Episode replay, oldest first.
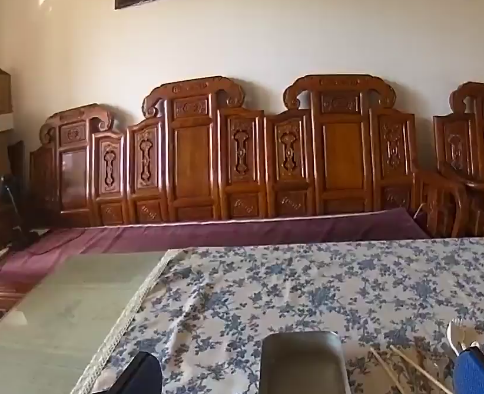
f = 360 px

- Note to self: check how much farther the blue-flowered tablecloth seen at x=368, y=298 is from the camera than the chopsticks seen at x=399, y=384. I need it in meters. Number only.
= 0.25
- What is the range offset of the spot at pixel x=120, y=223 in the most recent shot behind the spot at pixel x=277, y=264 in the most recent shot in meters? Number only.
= 0.91
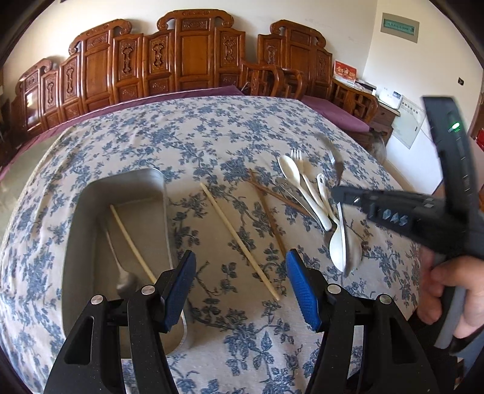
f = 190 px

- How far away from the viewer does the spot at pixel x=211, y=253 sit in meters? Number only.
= 0.20
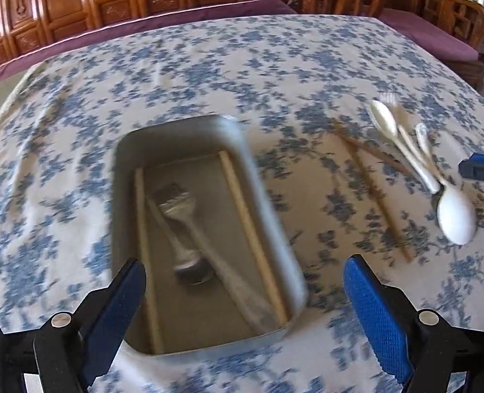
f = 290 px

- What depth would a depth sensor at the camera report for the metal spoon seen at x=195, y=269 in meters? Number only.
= 0.23
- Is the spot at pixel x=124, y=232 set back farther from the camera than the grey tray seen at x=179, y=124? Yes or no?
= No
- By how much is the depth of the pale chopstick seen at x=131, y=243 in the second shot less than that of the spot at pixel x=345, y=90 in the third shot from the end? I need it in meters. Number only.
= 1.39
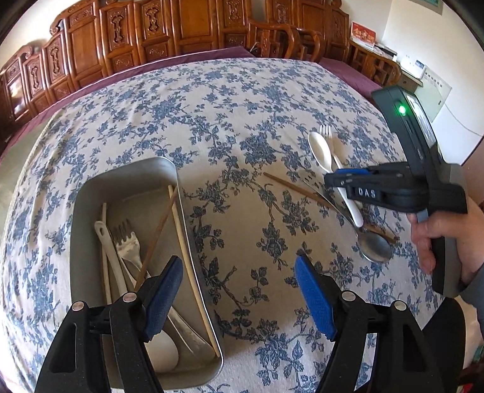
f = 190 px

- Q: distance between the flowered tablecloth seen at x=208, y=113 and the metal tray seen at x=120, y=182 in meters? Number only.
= 0.20
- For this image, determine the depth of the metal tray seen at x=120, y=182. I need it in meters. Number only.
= 0.19
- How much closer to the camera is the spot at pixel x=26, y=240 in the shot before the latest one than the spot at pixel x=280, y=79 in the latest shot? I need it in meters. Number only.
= 0.19
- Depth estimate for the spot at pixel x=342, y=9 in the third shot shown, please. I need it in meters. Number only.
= 0.72
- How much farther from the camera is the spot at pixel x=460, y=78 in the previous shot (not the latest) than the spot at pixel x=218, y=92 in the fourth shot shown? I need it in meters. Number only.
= 0.09
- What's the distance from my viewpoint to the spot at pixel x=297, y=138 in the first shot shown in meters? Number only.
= 1.64
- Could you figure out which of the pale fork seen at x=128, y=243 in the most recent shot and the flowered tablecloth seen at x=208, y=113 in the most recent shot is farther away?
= flowered tablecloth
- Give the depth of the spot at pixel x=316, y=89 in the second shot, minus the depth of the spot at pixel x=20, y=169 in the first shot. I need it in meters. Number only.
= -0.68
